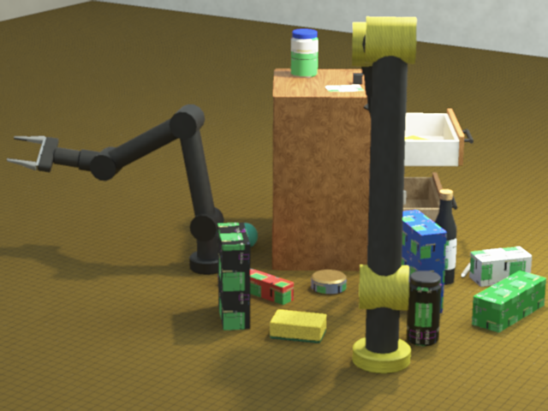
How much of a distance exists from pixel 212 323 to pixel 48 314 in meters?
0.38

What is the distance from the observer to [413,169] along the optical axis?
4185mm

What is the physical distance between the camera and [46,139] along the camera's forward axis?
3.42 m

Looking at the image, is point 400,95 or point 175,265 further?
point 175,265

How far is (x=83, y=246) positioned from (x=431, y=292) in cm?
105.3

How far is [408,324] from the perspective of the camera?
9.650 feet

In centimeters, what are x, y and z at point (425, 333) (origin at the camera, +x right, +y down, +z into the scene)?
(33.1, 27.9, 292.1)

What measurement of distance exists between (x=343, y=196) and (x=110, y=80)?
7.220 ft

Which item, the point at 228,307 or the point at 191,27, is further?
the point at 191,27

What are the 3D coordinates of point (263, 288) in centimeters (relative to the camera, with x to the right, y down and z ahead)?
(-2.5, 19.8, 318.1)

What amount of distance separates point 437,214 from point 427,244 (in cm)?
30.1

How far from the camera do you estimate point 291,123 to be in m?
3.24

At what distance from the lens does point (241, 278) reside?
9.766ft

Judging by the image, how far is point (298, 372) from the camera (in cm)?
280.8

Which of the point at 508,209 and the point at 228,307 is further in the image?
the point at 508,209

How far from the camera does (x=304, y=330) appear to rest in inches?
115.92

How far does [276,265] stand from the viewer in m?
3.36
